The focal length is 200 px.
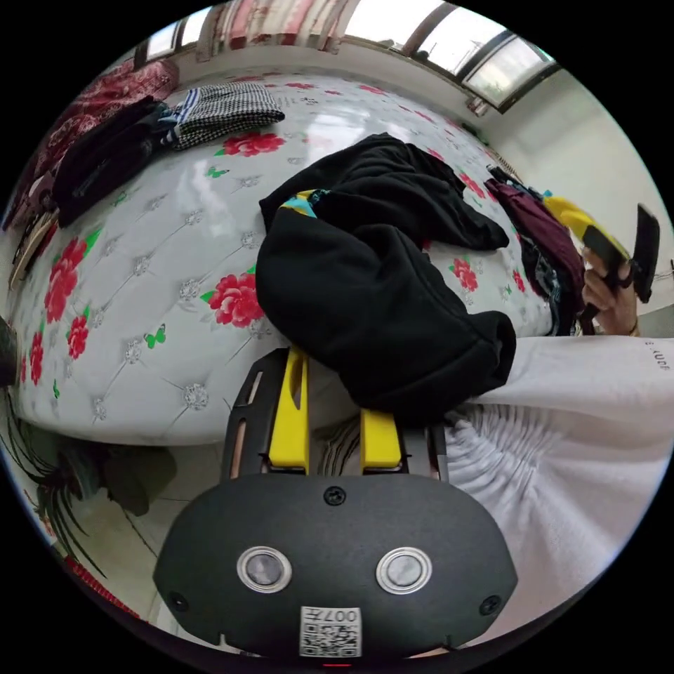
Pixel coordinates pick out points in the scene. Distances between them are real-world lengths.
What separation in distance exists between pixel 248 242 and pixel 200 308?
0.374 feet

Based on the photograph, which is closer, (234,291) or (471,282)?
(234,291)

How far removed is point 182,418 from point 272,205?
1.033 ft

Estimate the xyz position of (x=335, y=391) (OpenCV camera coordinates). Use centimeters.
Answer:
(-0.5, 5.8, 23.0)

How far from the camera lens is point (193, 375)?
19.5 centimetres

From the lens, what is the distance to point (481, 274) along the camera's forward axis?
372mm

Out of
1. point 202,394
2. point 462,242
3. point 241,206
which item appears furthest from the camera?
point 462,242

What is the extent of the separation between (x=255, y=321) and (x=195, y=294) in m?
0.095

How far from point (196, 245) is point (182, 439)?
0.268 meters

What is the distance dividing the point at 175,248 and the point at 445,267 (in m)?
0.464

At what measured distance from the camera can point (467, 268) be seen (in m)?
0.356

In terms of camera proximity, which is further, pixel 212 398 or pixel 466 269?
pixel 466 269

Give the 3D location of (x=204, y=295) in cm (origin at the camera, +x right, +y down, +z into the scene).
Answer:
(-17.5, -6.0, 21.7)

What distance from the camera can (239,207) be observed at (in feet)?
0.809

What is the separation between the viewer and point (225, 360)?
0.208m

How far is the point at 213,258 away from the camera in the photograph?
0.744ft

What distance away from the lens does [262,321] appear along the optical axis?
0.753 ft

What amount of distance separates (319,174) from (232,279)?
0.227 meters

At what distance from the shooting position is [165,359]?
0.187 meters

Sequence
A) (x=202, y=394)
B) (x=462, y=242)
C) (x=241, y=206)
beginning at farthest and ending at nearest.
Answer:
(x=462, y=242) > (x=241, y=206) > (x=202, y=394)

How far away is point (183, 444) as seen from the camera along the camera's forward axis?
0.185 meters

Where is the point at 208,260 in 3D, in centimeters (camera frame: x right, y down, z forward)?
(-18.2, -11.4, 22.4)

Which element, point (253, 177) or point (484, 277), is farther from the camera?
point (484, 277)
